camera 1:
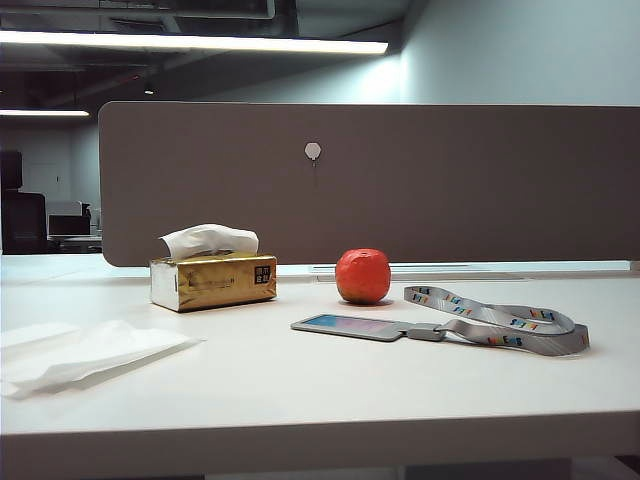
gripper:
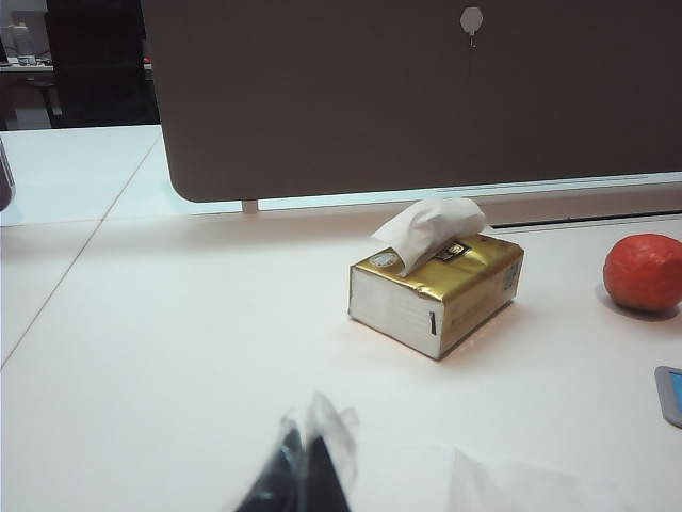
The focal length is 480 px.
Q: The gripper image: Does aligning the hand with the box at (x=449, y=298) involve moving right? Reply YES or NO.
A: YES
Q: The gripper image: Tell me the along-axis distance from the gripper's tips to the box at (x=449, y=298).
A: 24.2 centimetres
